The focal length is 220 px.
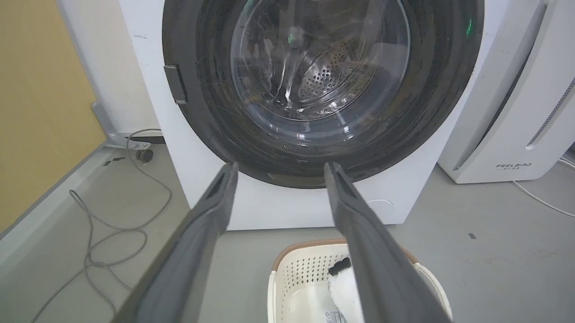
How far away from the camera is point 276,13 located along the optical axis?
35.1 cm

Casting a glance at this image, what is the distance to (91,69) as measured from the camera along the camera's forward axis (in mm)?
856

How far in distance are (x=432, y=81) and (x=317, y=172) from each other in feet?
0.85

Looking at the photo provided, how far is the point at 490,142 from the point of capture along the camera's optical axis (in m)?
0.68

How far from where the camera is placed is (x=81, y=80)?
0.82m

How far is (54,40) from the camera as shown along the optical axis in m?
0.70

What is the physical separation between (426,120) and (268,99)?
0.979 ft

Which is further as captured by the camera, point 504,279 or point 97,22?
point 97,22

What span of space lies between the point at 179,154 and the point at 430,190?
2.779 feet

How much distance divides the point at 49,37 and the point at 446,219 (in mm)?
1452

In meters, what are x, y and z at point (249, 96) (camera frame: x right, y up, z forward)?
(-0.068, 0.115, 0.423)

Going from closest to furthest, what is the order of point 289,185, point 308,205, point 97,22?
point 289,185 < point 308,205 < point 97,22

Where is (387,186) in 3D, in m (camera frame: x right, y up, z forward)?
(0.259, -0.079, 0.554)

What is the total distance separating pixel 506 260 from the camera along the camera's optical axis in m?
0.58

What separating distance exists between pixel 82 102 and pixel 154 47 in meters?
0.76

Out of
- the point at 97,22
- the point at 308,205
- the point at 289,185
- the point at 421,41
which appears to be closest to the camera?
the point at 421,41

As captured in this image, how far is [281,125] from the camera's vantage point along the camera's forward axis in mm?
470

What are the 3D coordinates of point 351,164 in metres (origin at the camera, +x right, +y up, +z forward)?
(0.134, -0.018, 0.445)

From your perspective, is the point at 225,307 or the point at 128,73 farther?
the point at 128,73

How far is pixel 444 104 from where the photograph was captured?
37.6 cm

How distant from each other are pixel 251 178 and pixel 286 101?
0.646ft

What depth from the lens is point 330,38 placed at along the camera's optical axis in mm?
384
